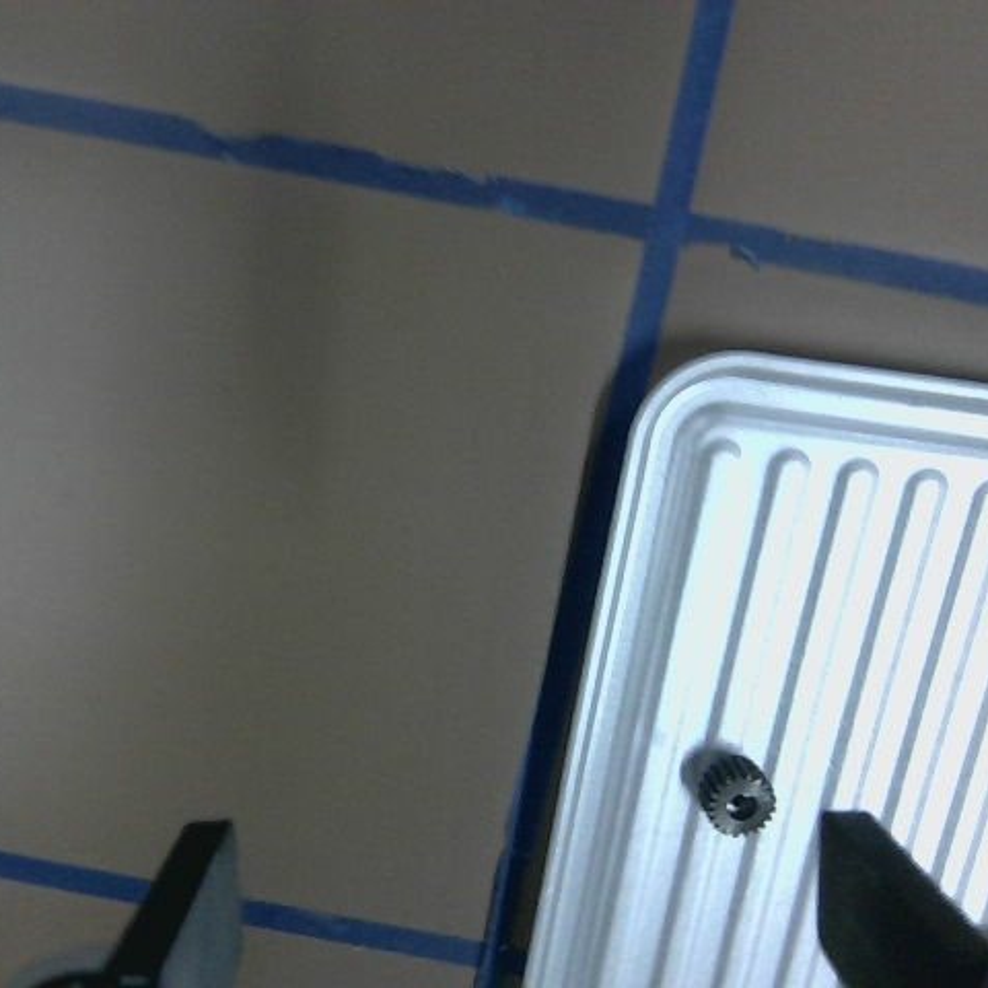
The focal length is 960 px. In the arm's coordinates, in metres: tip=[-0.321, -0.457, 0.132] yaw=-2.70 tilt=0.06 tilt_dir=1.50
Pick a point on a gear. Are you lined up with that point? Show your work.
Gear: at (737, 797)
Where the gripper would land: (503, 611)
Error right in the picture ≈ 0.071 m
Error up in the picture ≈ -0.058 m
Picture right, in the arm's axes = (cos(yaw), sin(yaw)) = (cos(-2.70), sin(-2.70)) = (-0.904, -0.427)
Picture up, in the arm's axes = (-sin(yaw), cos(yaw)) = (0.427, -0.904)
Move = error right × picture right + error up × picture up = 0.071 × (-0.904, -0.427) + (-0.058) × (0.427, -0.904) = (-0.089, 0.022) m
New position = tip + move = (-0.321, -0.457) + (-0.089, 0.022) = (-0.410, -0.435) m
Distance to move = √((-0.089)² + 0.022²) = 0.092 m
Lined up (within 0.02 m)? 0.092 ≥ 0.02, so no
